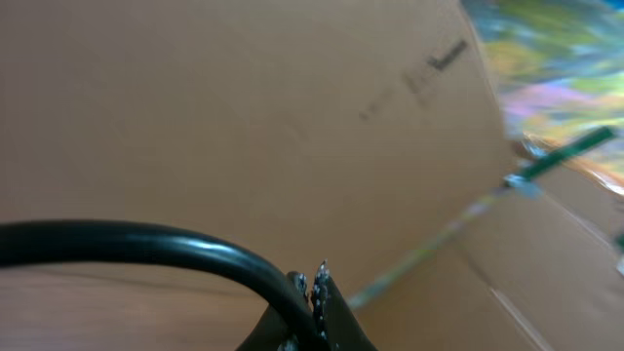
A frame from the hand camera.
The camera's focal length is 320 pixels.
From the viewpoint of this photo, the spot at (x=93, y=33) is 13 inches away.
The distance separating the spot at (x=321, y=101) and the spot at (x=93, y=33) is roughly 12 inches.
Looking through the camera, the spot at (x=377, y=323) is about 44 inches away.
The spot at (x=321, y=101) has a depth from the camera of 20 inches.
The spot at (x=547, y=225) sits 36 inches from the camera.
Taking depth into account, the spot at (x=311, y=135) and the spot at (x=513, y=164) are 29 inches apart.
